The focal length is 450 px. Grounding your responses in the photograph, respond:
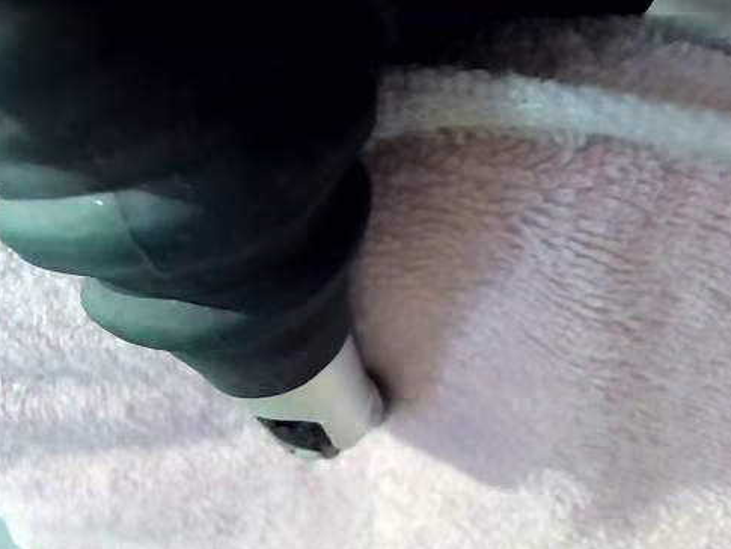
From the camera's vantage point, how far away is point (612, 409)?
0.094m

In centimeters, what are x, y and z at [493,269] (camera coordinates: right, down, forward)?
(2.5, -0.1, 8.6)

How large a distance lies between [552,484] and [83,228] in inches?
4.46

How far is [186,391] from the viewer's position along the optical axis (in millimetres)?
123

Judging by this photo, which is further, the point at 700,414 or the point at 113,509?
the point at 113,509

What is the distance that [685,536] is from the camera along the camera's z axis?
11.6 centimetres

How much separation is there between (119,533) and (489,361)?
0.129 metres

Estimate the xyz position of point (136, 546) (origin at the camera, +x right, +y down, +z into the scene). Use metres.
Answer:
(-0.073, 0.087, 0.144)

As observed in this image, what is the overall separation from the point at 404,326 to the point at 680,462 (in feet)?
0.231

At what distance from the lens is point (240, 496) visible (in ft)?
0.441

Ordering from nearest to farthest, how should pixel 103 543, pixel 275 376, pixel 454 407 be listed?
pixel 275 376 < pixel 454 407 < pixel 103 543

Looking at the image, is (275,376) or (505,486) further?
(505,486)

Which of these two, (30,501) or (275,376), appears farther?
(30,501)

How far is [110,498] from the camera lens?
0.139m

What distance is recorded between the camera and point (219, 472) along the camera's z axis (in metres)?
0.133

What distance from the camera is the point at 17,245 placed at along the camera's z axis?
0.067 m

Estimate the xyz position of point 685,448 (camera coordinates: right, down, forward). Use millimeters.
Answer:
(71, 39, 95)

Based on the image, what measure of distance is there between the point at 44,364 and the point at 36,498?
5.1cm

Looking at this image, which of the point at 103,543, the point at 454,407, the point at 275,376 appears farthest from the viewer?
the point at 103,543

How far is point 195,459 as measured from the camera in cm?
13.3

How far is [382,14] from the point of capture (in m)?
0.066

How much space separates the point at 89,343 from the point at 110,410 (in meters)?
0.023

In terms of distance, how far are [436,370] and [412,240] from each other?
34 millimetres
